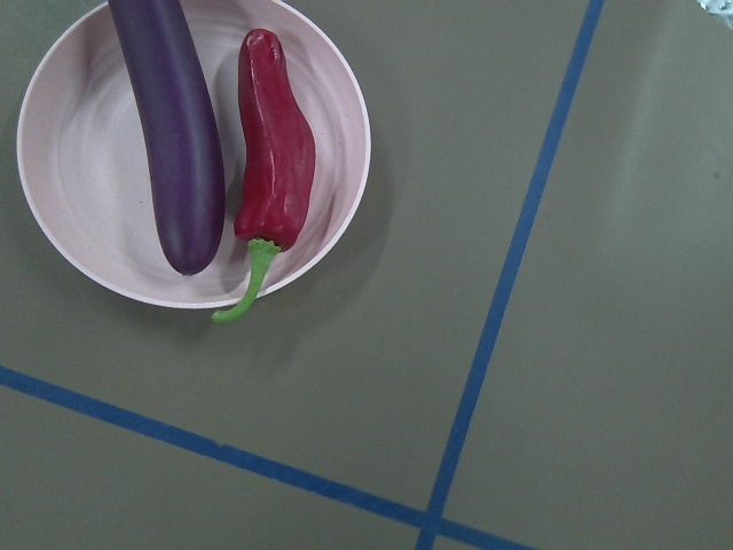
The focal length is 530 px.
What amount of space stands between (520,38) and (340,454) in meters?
0.301

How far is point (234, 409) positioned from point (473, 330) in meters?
0.154

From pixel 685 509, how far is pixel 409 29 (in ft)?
1.179

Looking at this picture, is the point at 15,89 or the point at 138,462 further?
the point at 15,89

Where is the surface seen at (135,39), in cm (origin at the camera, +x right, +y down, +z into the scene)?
(-12.4, -12.8, 28.5)

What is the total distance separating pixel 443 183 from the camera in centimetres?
34.7

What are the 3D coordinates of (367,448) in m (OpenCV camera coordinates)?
(0.000, 0.103, 0.320)

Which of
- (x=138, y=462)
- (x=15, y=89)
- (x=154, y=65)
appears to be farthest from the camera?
(x=15, y=89)

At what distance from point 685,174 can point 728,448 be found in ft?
0.602

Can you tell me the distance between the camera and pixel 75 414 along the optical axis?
0.307m

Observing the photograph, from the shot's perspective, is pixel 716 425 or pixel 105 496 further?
pixel 716 425

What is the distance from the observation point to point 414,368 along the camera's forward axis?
32.9 centimetres

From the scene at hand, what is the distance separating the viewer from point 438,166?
34.8 centimetres

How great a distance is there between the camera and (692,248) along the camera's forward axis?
1.173 ft

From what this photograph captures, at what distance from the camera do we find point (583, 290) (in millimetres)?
346

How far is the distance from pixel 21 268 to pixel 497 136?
308mm

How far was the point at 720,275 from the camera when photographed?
14.06 inches

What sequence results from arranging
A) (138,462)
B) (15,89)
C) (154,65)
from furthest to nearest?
(15,89), (138,462), (154,65)

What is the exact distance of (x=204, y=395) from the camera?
12.41 inches

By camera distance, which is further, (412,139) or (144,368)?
(412,139)

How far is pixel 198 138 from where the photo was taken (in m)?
0.290

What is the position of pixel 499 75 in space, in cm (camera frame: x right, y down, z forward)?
(9.1, -13.7, 36.1)

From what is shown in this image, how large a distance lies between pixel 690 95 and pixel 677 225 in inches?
3.76
